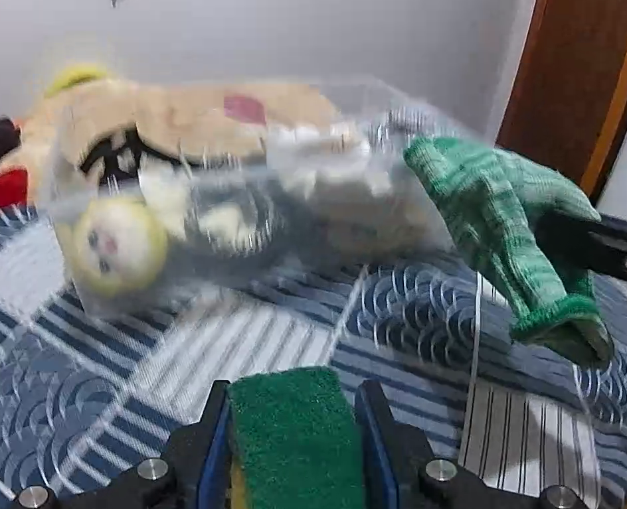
Query: Estimate the camera's range to point (626, 346). Report lengths in centimetres. Round it. Spell it out.
Result: twenty-two centimetres
Query: Which has more distance from the camera: point (6, 456) or point (472, 290)?
Result: point (472, 290)
Query: Need the farther of point (594, 15) and point (503, 40) from the camera.
Result: point (503, 40)
Query: Give me the depth of point (165, 318). Report lengths in centimetres. Round it. Spell it out.
Result: nineteen centimetres
